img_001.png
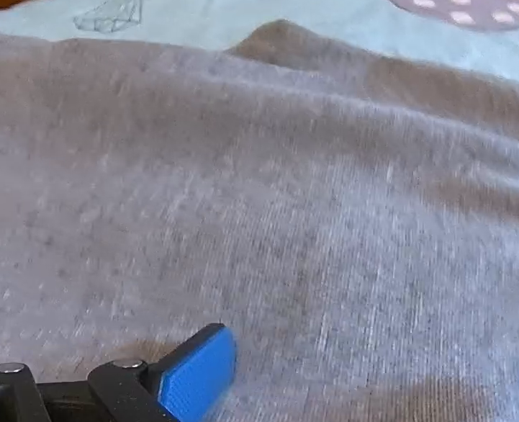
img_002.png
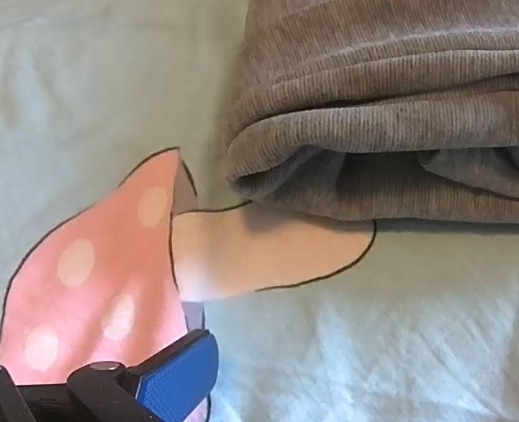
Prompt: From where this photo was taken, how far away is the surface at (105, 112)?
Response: 23.0cm

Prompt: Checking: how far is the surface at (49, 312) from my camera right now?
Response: 18.3cm

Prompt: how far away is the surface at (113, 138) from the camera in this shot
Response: 22.2cm

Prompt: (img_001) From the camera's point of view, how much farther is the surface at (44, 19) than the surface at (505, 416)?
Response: 20.0cm

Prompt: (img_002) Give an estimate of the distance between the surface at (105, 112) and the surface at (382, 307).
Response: 14.4cm

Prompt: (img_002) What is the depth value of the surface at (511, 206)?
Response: 17.2cm

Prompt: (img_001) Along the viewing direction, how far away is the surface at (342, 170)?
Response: 19.8cm

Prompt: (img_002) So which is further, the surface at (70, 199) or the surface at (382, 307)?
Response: The surface at (70, 199)

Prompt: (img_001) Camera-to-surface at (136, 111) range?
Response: 22.0cm

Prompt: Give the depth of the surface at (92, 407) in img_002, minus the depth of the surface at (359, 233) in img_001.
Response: -9.3cm

